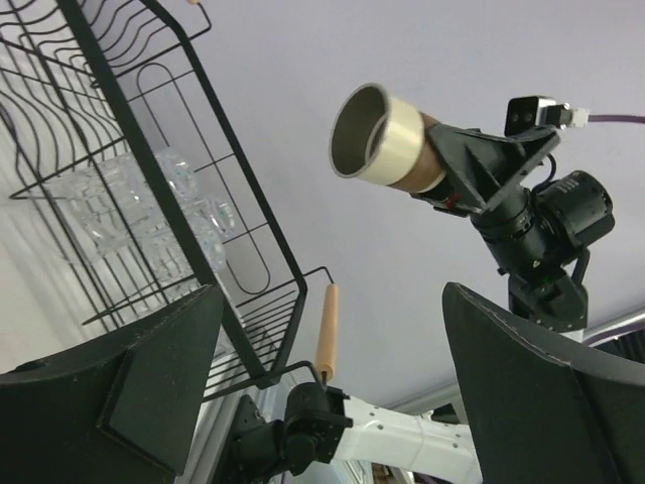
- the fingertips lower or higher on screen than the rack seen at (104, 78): lower
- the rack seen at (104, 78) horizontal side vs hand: left
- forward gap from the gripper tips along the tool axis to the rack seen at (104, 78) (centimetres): 19
